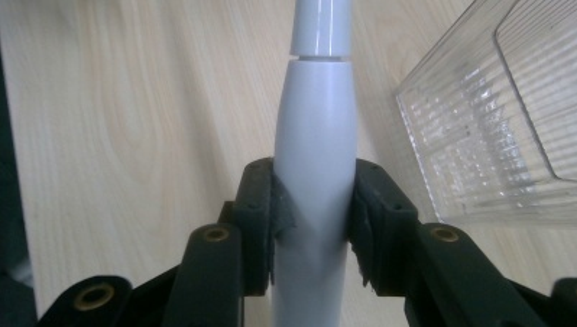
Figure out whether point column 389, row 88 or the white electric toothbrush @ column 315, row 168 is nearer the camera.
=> The white electric toothbrush @ column 315, row 168.
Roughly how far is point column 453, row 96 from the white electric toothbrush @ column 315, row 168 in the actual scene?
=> 11.9 cm.
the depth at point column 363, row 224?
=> 8.5 cm.
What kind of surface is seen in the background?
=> It is a light-coloured surface with a wood-grain pattern.
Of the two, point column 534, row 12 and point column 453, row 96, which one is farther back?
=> Point column 453, row 96.
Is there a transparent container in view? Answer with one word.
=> Yes
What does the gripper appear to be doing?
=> It is gripping a smooth, white, elongated object between its two fingers.
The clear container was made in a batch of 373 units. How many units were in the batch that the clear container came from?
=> 373 units
